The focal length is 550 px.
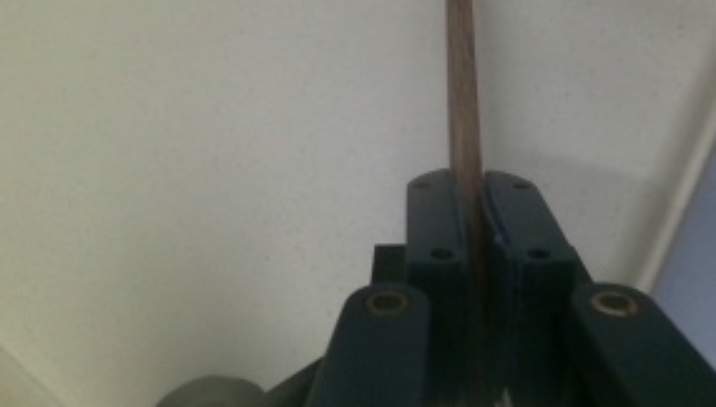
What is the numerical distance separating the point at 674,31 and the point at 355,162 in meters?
0.080

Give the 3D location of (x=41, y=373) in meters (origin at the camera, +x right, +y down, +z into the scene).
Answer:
(-0.084, 0.045, 0.157)

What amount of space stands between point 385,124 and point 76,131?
0.105 meters

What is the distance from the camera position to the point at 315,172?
0.142 m

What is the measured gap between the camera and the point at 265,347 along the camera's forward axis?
0.437ft

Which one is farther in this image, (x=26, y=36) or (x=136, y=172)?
(x=26, y=36)

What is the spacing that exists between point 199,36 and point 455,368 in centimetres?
13.6

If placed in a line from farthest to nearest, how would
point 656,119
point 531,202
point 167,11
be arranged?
point 167,11 → point 656,119 → point 531,202

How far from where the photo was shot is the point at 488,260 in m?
0.087

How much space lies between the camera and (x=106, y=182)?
16.9cm

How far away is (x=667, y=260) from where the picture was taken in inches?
4.02

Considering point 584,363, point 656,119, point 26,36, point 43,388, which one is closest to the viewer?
point 584,363

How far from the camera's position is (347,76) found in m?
0.146

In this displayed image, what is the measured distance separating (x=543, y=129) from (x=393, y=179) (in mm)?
37

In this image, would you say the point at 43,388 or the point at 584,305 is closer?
the point at 584,305

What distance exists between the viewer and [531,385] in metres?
0.075

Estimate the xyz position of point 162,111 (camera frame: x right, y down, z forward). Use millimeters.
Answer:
(-58, -28, 169)

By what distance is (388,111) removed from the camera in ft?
0.453

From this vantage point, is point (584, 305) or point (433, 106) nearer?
point (584, 305)

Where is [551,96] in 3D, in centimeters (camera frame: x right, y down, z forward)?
(4.5, -2.5, 12.1)

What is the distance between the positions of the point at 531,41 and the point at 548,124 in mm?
23

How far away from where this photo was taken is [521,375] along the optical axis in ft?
0.246

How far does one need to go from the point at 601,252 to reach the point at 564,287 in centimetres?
4.2
